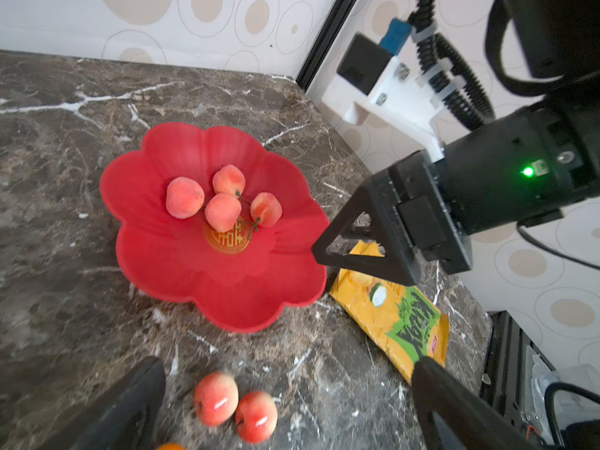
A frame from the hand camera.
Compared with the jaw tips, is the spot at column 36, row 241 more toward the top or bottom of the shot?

Top.

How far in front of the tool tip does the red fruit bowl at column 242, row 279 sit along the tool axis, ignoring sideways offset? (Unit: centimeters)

Around 18 centimeters.

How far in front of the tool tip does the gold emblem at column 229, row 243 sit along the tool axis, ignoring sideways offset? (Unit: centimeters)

Around 21 centimeters.

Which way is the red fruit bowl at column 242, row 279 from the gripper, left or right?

Left.

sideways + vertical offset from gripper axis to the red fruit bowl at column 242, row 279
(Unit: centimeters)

Left: 5 centimeters, then down: 10 centimeters.

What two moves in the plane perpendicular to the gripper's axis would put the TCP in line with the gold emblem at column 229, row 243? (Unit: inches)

Left: 3 inches, then down: 3 inches.

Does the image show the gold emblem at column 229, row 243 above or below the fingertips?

Above.

